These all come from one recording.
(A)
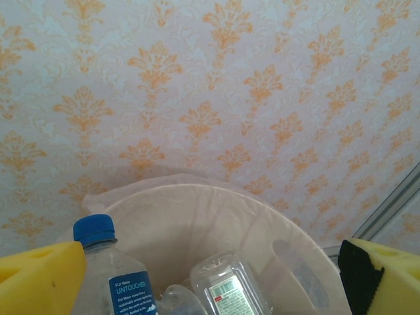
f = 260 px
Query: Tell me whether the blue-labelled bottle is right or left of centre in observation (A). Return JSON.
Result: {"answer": "left"}
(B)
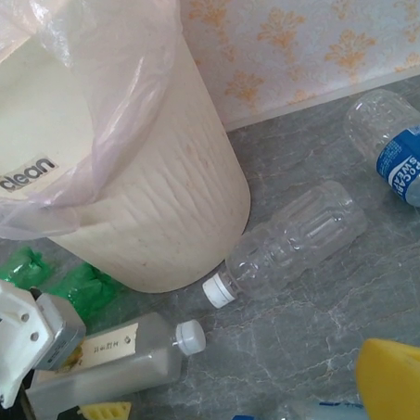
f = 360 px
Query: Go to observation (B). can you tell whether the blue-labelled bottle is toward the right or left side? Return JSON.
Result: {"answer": "right"}
